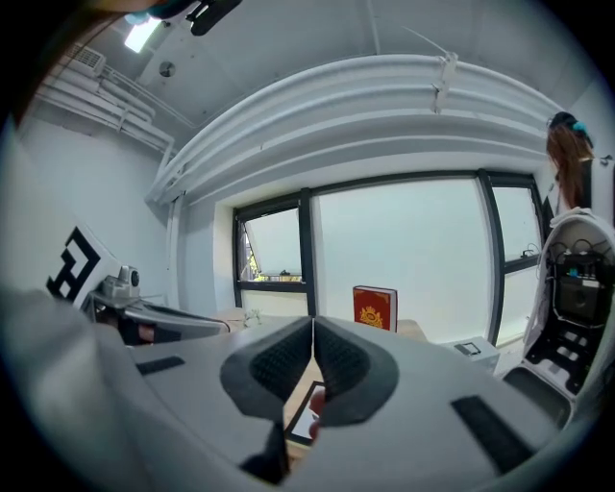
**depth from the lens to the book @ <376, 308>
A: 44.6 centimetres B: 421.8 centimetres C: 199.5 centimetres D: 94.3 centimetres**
A

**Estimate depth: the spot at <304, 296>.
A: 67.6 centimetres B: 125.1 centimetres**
B

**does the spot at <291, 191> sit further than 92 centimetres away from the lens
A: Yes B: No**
A

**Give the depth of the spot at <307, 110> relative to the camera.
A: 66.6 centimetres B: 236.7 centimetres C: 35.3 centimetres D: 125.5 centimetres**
A

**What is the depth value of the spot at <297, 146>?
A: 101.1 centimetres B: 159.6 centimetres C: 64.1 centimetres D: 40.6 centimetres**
A

